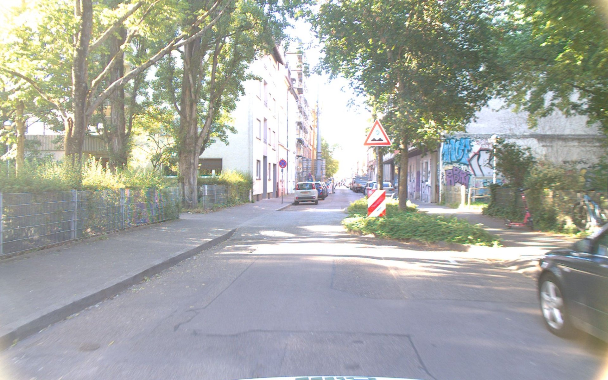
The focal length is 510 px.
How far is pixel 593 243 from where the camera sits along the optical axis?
4.73m

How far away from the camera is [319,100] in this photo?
220 feet

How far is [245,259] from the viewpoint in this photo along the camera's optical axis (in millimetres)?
10619

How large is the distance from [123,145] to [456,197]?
17.6 m

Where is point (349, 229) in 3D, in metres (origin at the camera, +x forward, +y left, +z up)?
(15.28, -1.21, -1.22)

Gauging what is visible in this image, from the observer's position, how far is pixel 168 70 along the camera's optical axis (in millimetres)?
22370

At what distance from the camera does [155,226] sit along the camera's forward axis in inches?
618

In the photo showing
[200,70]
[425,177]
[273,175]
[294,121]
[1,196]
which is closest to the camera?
[1,196]

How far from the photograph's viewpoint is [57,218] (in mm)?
10525

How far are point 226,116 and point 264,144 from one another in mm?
11135

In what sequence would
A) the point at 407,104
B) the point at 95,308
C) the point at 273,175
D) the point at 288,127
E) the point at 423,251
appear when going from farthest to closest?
1. the point at 288,127
2. the point at 273,175
3. the point at 407,104
4. the point at 423,251
5. the point at 95,308

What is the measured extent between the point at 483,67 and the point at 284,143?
128 feet

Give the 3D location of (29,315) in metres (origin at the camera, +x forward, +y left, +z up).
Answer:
(5.78, 3.15, -1.38)

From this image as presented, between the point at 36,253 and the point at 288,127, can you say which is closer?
the point at 36,253

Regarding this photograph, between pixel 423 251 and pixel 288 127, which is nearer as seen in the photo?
pixel 423 251

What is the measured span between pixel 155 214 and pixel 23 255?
6681 mm

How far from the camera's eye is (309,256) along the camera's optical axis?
35.5 ft

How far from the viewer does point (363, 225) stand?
48.7ft

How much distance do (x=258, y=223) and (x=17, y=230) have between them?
984 cm

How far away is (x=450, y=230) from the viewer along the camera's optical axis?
1275 cm

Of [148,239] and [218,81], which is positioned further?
[218,81]

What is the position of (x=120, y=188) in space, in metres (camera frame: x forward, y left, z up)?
(13.66, 5.02, -0.04)

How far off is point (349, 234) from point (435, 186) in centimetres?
2113
